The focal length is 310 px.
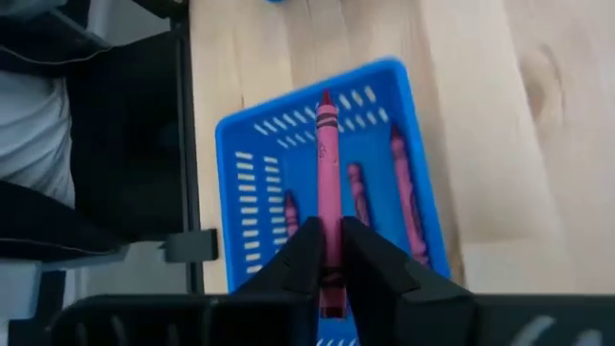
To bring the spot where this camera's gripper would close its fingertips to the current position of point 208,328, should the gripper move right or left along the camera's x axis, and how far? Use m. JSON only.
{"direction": "left", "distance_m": 0.022}

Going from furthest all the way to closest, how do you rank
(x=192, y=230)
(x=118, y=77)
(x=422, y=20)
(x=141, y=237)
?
(x=141, y=237) → (x=118, y=77) → (x=192, y=230) → (x=422, y=20)

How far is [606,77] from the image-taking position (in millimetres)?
147

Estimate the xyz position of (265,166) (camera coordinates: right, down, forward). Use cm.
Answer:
(-2.7, -0.5, 20.9)

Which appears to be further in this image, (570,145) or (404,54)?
(404,54)

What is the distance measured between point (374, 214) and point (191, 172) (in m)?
0.16

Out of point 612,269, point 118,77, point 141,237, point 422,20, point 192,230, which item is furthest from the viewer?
point 141,237

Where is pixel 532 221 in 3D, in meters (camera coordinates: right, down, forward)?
(0.113, 0.023, 0.153)

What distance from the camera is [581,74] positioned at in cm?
15.1

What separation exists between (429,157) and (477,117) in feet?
0.11

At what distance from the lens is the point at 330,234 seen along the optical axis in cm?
9.6

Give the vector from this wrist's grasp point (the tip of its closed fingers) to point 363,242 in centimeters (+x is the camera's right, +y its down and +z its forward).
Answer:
(0.5, 0.0, -2.6)

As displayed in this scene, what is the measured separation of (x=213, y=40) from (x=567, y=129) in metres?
0.26

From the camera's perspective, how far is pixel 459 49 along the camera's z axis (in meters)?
0.18

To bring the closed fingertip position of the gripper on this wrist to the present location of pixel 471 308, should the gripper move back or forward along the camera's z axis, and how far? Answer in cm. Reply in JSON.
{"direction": "back", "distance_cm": 7.0}

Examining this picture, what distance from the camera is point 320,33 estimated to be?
8.86 inches

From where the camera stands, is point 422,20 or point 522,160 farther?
point 422,20

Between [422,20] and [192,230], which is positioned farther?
[192,230]

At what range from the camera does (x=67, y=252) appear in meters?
0.65

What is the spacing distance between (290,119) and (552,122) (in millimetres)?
135

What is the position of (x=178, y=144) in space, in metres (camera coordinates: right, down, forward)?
(-0.117, -0.028, 0.284)

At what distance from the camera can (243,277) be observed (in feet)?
0.56

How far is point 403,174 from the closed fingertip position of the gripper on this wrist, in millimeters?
85

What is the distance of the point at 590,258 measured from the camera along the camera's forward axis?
0.14 metres

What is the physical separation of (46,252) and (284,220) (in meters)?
0.67

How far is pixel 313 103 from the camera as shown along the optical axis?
16.4 cm

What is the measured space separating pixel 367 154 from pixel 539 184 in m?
0.09
